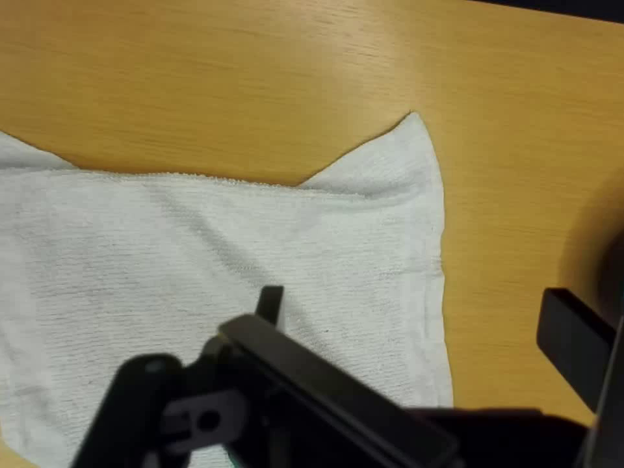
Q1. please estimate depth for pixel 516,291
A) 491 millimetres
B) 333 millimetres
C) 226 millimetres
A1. A

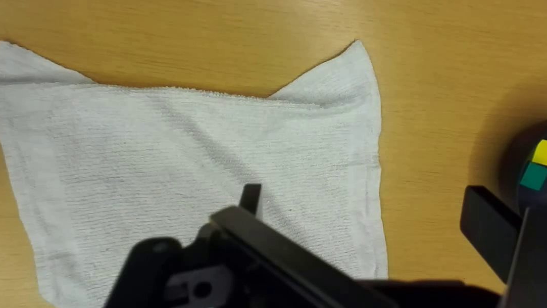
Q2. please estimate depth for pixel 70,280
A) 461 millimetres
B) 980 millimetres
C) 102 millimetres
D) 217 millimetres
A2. A

